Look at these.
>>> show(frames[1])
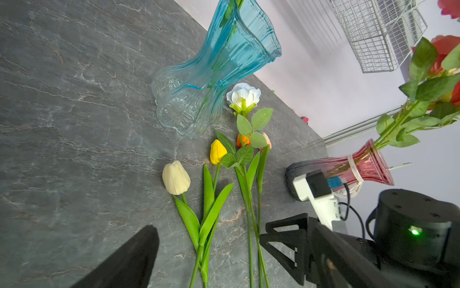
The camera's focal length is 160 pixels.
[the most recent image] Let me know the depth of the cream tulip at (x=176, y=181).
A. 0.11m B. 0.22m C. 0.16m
B.
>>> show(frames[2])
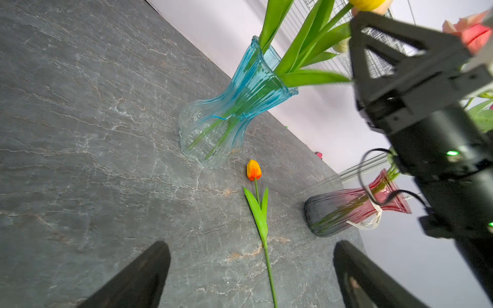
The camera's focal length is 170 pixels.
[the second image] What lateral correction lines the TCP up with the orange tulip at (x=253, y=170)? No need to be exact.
Right: 0.01m.
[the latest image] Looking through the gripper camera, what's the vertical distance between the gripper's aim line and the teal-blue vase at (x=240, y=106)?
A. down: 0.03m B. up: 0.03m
B.
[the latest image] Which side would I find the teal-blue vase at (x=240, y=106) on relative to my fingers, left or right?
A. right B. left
B.
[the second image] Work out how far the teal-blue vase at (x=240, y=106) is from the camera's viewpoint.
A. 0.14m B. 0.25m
B.
